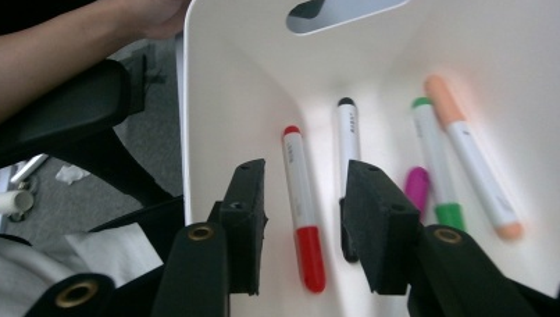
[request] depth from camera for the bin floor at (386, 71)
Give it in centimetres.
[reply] 24.8 cm
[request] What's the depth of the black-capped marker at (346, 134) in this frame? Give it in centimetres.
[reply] 24.7 cm
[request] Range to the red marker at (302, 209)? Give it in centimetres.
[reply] 23.1 cm
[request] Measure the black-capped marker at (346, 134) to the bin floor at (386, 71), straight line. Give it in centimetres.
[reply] 6.1 cm
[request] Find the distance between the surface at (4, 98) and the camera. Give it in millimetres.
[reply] 300 mm
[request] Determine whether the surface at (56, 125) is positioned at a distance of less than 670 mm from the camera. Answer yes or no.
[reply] yes
